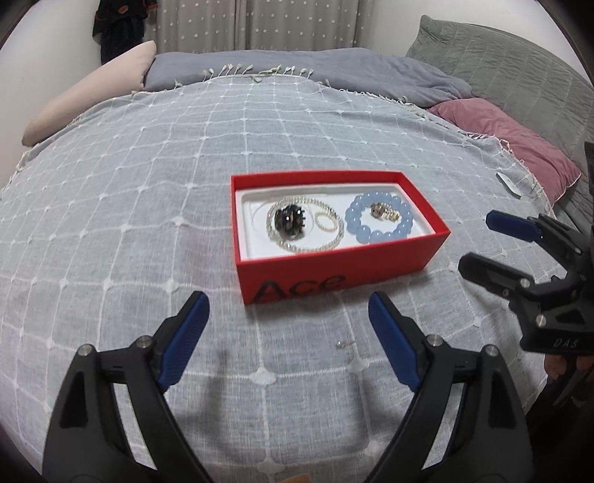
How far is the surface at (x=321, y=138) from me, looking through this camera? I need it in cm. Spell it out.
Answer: Thirty-seven centimetres
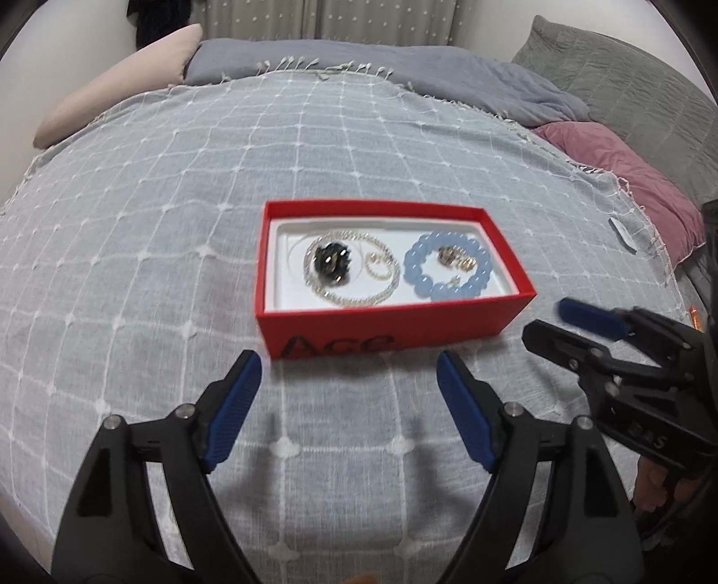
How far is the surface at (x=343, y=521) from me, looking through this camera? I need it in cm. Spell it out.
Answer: Eleven centimetres
